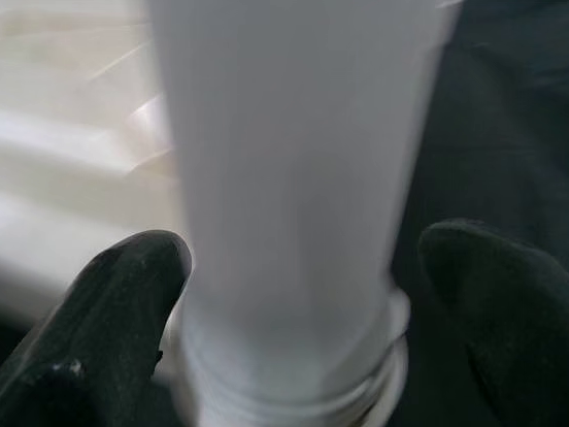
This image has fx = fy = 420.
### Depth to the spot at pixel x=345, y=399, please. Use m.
About 0.092 meters.

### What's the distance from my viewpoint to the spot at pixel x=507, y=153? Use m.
About 0.196 meters.

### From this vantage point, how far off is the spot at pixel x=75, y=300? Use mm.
About 64 millimeters.

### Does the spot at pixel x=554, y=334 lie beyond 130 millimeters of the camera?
No.

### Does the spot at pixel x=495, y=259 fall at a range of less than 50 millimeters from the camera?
No.

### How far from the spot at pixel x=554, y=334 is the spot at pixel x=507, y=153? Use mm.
About 153 millimeters.

